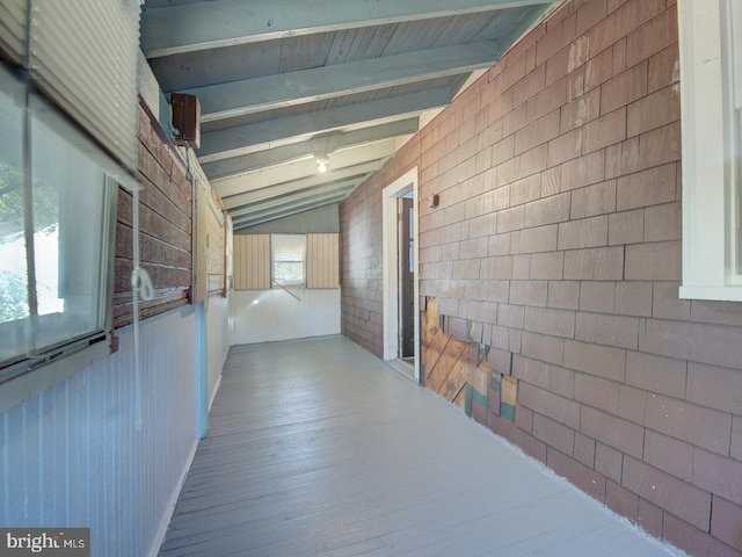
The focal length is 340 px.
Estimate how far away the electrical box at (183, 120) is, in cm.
185.7
